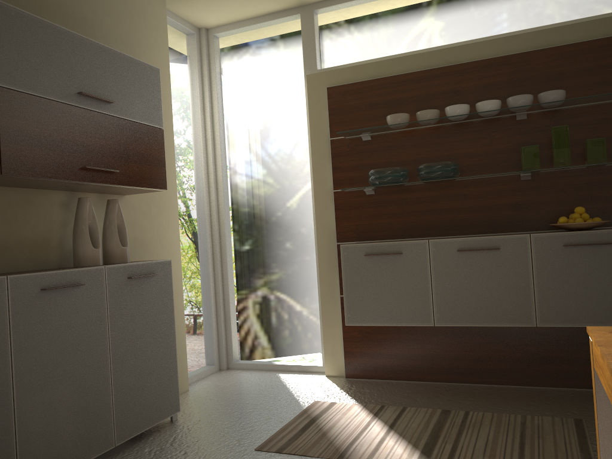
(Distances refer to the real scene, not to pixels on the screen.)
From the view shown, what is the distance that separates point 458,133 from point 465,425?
1944 mm

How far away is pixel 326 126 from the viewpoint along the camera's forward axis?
4157 mm

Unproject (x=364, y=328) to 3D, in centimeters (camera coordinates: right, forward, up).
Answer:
(44, 401, -75)

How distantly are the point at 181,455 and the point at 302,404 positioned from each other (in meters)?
0.96

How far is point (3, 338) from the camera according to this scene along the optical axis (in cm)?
227

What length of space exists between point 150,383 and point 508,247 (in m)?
2.32

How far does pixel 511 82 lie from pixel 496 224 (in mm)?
965

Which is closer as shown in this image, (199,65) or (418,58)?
(418,58)

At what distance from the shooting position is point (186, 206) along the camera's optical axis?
4336mm

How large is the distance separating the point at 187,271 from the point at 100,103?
1.75 meters

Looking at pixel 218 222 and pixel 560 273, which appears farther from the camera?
pixel 218 222

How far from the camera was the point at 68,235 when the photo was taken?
10.0 feet

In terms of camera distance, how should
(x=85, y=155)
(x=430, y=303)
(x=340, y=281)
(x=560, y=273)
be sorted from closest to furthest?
(x=85, y=155)
(x=560, y=273)
(x=430, y=303)
(x=340, y=281)

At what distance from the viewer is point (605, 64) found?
3381 mm

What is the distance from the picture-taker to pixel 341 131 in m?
4.07

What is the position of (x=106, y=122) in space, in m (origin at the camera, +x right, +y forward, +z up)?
(-1.10, 2.92, 0.59)

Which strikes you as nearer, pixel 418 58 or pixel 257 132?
pixel 418 58

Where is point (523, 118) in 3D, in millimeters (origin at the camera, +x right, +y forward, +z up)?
(1463, 3559, 748)

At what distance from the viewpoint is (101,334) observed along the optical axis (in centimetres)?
279

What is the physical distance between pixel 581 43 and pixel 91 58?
301 cm

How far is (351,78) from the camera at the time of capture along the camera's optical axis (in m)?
4.07

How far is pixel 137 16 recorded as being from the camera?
3.75m

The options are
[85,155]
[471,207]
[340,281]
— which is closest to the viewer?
[85,155]
